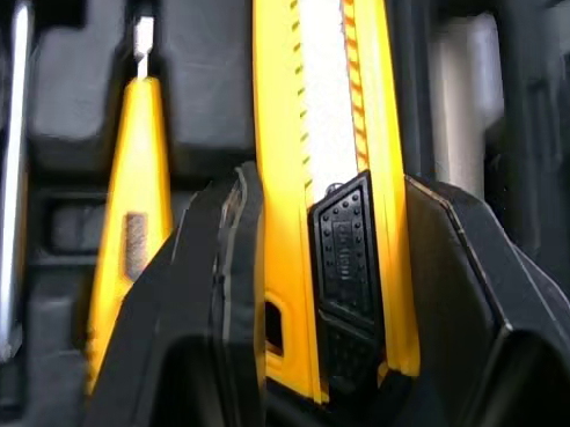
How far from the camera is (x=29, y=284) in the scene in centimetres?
10.3

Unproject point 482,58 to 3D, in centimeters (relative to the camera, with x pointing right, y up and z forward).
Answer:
(6.6, 5.2, 14.9)

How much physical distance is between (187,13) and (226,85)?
0.023m

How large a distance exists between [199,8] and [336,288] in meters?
0.083

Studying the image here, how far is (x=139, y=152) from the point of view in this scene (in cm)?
10.6

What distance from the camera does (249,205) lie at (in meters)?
0.080

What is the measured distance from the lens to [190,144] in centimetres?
11.1

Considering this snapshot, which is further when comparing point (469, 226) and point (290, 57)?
point (290, 57)

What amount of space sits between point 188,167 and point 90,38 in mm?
40

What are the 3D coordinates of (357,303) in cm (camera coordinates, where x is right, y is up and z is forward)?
(1.4, -1.7, 8.7)

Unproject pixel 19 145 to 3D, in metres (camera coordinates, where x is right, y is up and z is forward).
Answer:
(-0.060, 0.016, 0.104)

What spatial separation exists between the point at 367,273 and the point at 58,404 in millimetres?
71

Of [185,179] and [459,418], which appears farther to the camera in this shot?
[185,179]

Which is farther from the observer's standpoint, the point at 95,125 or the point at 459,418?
the point at 95,125

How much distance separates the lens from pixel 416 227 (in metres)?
0.084

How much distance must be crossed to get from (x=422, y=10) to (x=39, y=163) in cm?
12.1

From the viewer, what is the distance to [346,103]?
0.097 meters

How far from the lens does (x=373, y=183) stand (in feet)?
0.296

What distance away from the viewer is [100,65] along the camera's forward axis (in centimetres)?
11.2

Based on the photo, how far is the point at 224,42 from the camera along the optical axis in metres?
0.119

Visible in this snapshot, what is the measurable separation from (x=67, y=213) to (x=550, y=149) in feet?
0.467
